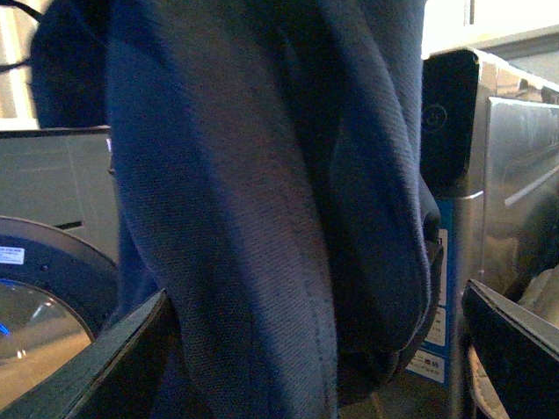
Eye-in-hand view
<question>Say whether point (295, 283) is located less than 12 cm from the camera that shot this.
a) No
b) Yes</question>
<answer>b</answer>
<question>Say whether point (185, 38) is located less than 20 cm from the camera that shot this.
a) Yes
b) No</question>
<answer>a</answer>
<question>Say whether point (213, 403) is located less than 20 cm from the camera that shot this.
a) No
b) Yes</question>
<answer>b</answer>
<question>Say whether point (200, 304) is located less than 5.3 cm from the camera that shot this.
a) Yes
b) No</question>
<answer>b</answer>
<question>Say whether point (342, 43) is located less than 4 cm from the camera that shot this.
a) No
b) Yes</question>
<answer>a</answer>
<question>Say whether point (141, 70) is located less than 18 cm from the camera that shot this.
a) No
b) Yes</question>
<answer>b</answer>
